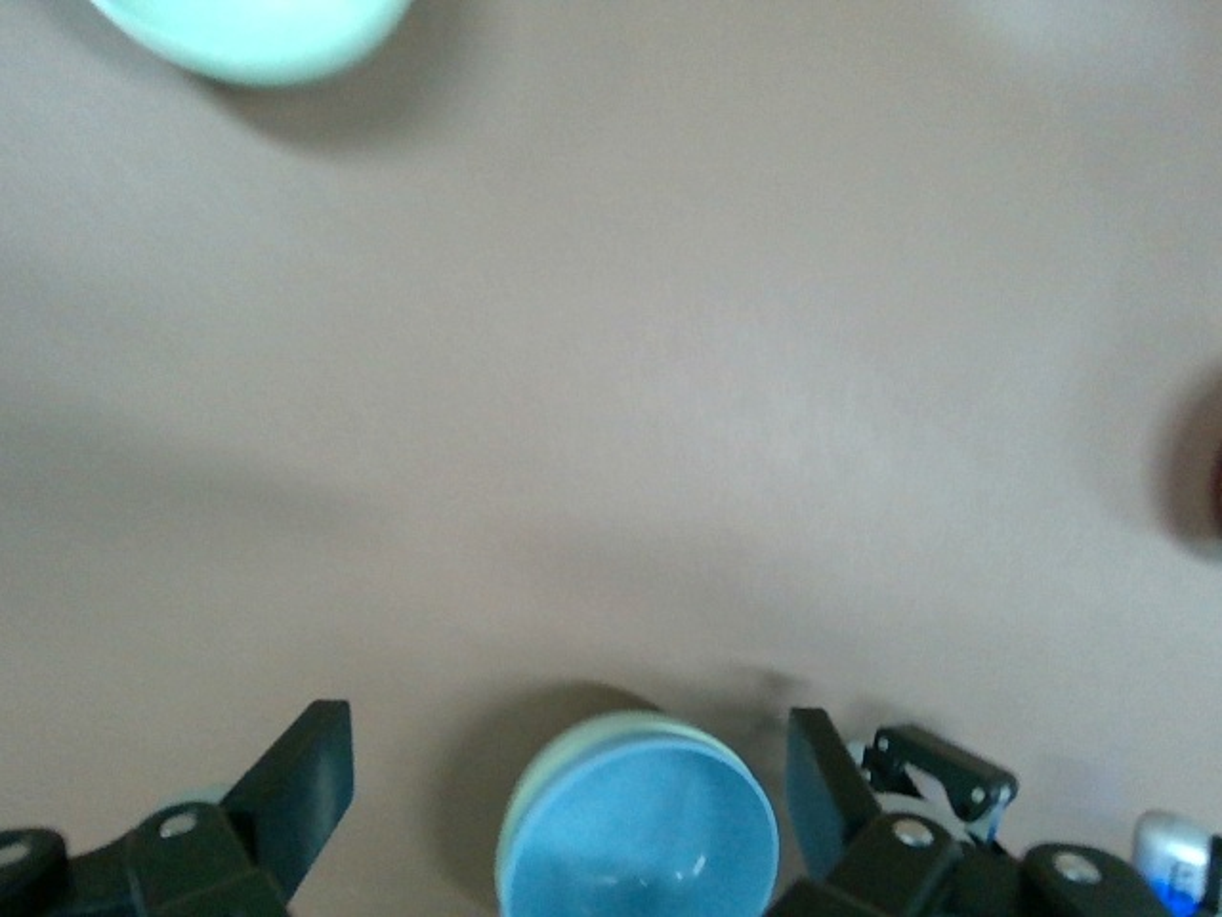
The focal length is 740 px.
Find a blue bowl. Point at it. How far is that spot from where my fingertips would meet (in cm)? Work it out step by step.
Where the fingertips would meet: at (570, 746), depth ≈ 16.4 cm
Blue bowl: at (646, 841), depth ≈ 38.5 cm
Ahead = object depth − fingertip depth = 38.5 − 16.4 = 22.1 cm
Right of the fingertips ≈ 2.6 cm
Down from the fingertips ≈ 13.3 cm
Distance = √(ahead² + right² + down²) = √(22.1² + 2.6² + 13.3²) = 25.9 cm
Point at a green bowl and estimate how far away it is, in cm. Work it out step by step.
Pixel: (518, 809)
Edges: (506, 813), (772, 813)
Size in the image = 772 − 506 = 266 px
Actual size ≈ 12.5 cm
Depth = focal length × actual size ÷ size in the image = 740 × 12.5 ÷ 266 = 34.8 cm
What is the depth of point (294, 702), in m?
0.36
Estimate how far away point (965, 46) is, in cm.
38.9
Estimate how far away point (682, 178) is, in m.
0.36
